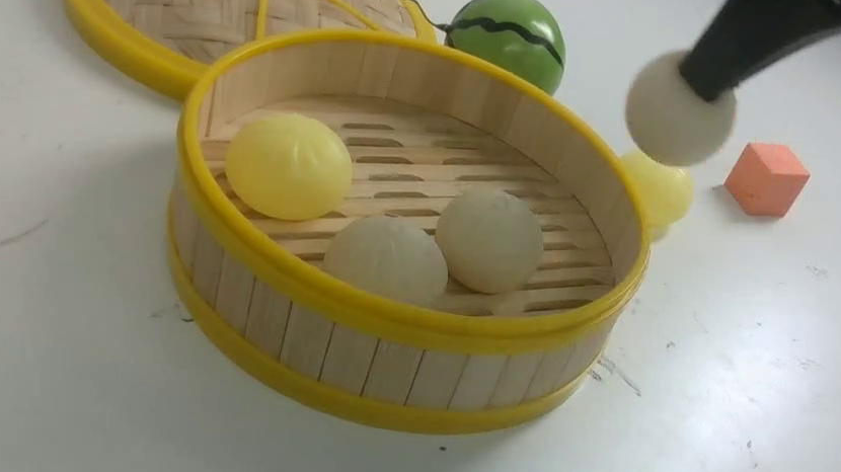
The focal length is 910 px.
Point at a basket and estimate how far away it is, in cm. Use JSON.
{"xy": [449, 128], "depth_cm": 52.0}
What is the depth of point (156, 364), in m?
0.374
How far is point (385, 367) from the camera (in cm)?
36.7
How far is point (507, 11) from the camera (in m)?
0.552
